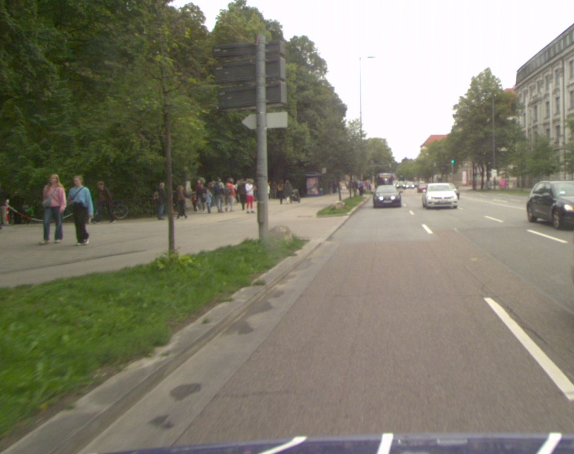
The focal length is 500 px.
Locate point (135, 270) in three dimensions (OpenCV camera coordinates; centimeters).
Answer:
(-266, 76, 1013)

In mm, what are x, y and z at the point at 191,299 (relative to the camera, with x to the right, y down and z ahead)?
(-1142, 926, 6991)

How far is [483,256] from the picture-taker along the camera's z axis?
9.80 m

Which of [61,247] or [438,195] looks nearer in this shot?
[61,247]

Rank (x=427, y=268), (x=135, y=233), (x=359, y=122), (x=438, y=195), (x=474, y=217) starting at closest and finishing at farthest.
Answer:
(x=427, y=268) < (x=135, y=233) < (x=474, y=217) < (x=438, y=195) < (x=359, y=122)

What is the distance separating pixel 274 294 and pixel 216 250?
492 centimetres

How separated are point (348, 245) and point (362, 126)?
27909 millimetres

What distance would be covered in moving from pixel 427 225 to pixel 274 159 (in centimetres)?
3859

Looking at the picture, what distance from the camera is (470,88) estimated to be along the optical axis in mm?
72915

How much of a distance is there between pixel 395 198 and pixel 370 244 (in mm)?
17267

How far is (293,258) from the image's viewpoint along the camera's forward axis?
1089 centimetres

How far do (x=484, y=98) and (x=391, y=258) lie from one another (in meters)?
71.3

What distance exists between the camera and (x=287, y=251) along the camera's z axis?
11.3 metres

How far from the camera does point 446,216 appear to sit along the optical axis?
69.4ft

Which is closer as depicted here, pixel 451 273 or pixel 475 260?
pixel 451 273

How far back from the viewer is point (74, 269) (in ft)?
34.2

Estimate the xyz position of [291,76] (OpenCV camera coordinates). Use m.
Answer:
(0.74, -14.44, 47.24)

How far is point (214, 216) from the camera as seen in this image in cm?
2520

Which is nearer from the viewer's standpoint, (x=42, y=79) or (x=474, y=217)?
(x=42, y=79)

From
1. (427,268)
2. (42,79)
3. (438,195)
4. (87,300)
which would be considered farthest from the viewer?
(438,195)

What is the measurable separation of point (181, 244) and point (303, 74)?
44001mm

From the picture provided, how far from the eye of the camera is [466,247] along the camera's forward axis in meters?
11.5

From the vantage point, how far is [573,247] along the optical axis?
15.3ft
